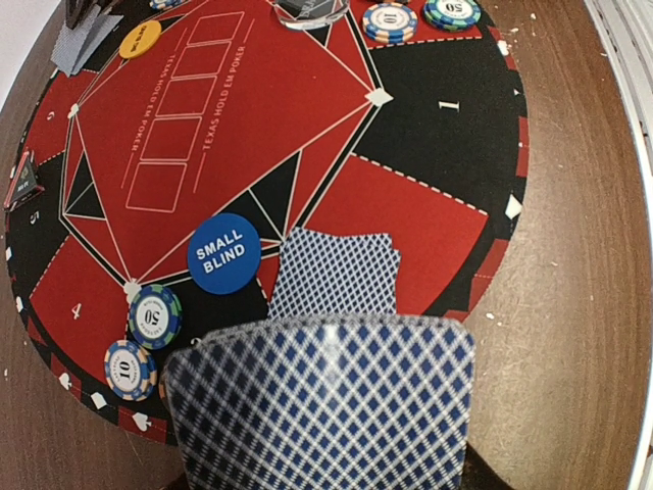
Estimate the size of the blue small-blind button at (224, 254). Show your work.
Real size ≈ 4.8 cm
Endpoints: (224, 213), (224, 294)
Apparent size = 294 - 213 = 81 px
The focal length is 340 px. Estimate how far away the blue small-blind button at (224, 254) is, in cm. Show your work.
Distance = focal length × real size / apparent size = 340 × 4.8 / 81 = 20.1 cm
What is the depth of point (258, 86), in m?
0.217
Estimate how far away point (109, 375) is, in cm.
18.7
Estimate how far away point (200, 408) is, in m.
0.056
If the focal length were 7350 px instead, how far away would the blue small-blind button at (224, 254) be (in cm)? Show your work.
Distance = focal length × real size / apparent size = 7350 × 4.8 / 81 = 435.6 cm
